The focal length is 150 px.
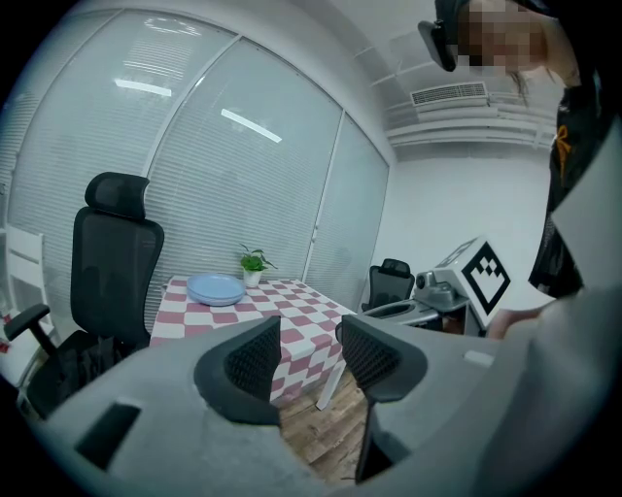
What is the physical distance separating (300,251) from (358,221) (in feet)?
2.587

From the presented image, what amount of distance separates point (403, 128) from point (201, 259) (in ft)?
8.665

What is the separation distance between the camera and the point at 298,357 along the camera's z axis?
37.3 centimetres

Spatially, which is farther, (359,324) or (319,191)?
(319,191)

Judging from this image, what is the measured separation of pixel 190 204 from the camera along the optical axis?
618 mm

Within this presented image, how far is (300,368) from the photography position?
1.281 ft

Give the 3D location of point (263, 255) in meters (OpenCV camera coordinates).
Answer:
(-0.310, 0.066, 0.941)

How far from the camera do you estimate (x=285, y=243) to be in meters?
1.027

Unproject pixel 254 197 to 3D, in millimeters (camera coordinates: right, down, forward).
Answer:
(-342, -293, 828)

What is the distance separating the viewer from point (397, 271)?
58.65 inches

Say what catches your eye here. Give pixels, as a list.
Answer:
- glass wall (242, 126)

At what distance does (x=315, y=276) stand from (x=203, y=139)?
4.058 feet

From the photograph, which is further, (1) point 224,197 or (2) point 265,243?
(2) point 265,243

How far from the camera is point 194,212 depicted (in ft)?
2.091

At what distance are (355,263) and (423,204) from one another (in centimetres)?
121.8

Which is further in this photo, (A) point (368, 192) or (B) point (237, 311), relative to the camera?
(A) point (368, 192)

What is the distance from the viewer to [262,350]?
0.070 m

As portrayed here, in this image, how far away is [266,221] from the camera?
0.911 meters
